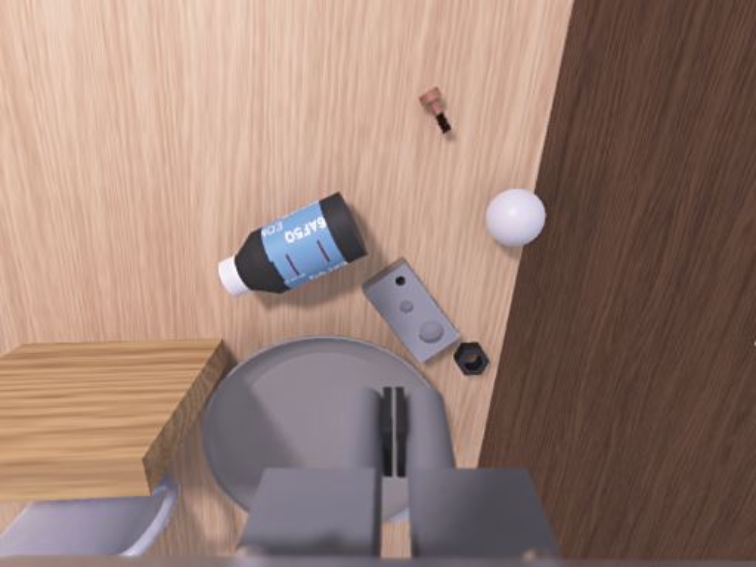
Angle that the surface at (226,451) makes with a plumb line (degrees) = 62
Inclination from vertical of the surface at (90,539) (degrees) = 0
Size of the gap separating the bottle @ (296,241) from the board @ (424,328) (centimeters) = 2.5
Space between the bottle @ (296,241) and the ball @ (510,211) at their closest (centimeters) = 9.4
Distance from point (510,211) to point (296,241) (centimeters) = 15.2
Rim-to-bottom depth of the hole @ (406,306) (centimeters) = 0.5
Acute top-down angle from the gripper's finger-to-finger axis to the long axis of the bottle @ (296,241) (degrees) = 23
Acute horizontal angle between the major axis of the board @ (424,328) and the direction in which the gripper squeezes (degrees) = 56
